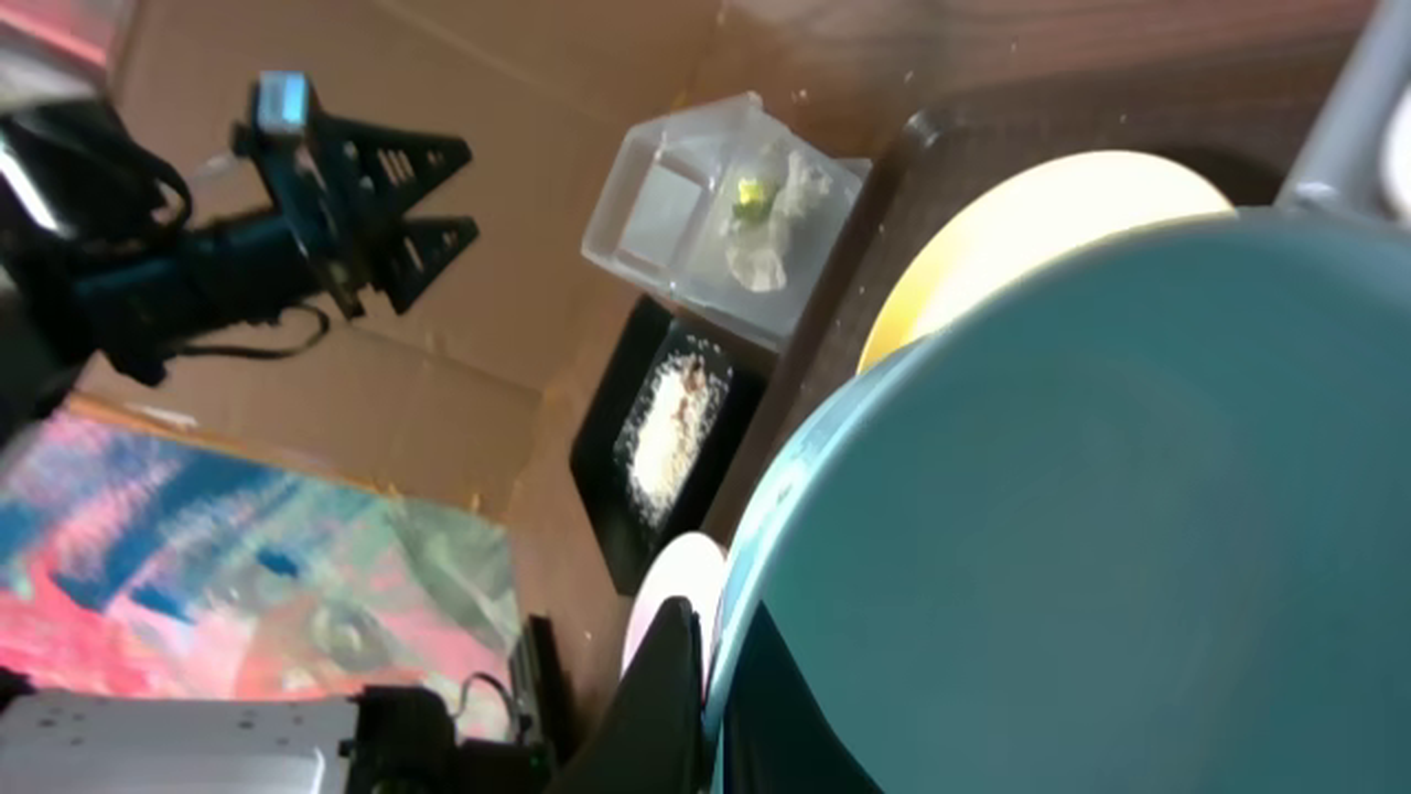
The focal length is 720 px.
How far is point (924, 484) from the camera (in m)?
0.12
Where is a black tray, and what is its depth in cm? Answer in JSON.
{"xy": [658, 334], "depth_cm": 70.2}
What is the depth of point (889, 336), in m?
0.37
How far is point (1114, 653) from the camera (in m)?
0.13
